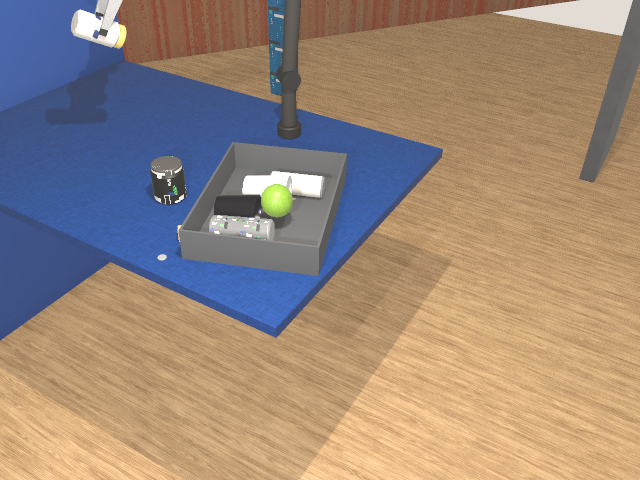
Prompt: Tell me the distance from the viewpoint to the can seen at (305, 184). Roughly is fine.
Response: Approximately 5 feet.

Prompt: Which has more distance from the camera: the jar seen at (92, 29) or pixel (463, 301)?
Response: Pixel (463, 301).

Prompt: Distance of pixel (195, 259) relative to pixel (578, 293)? Roughly is fine.
Response: Approximately 6 feet.

Prompt: Of the two, pixel (258, 205) and pixel (413, 268), which is closest to the camera?
Response: Pixel (258, 205).

